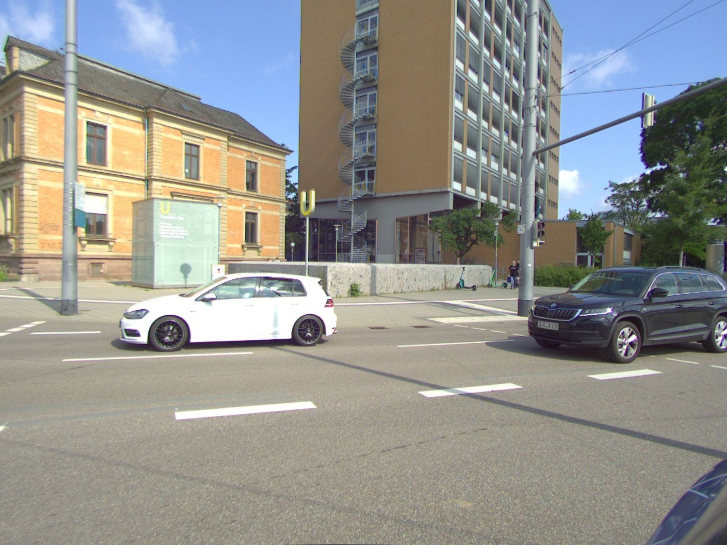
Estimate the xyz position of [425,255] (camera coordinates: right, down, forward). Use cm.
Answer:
(515, -134, 3781)

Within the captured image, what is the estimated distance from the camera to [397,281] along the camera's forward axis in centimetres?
2209

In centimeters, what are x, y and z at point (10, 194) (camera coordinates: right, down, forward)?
(-1953, -415, 2397)

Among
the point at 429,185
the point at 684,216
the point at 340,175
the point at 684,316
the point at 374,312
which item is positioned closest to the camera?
the point at 684,316

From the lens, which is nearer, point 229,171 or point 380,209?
point 229,171

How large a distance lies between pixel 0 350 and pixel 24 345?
477 millimetres

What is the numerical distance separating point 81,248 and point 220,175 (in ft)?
35.9

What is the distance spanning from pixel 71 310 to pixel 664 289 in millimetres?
15023

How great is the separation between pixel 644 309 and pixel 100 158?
2930cm

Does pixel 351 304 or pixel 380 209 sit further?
pixel 380 209

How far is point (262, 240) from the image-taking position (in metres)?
37.8

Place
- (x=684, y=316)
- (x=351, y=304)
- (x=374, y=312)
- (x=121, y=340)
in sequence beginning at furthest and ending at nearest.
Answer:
(x=351, y=304), (x=374, y=312), (x=684, y=316), (x=121, y=340)

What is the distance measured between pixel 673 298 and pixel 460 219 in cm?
2948

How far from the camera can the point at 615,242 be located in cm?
3790

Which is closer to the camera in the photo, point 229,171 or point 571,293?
point 571,293

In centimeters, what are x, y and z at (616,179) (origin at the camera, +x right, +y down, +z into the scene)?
(4431, -1570, 8129)

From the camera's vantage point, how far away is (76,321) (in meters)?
11.4

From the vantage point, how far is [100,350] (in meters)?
7.60

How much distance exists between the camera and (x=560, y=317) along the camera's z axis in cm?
826

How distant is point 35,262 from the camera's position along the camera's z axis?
2413 cm

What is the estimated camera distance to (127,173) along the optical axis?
92.2ft

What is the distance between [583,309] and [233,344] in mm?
6445

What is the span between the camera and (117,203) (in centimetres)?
2772
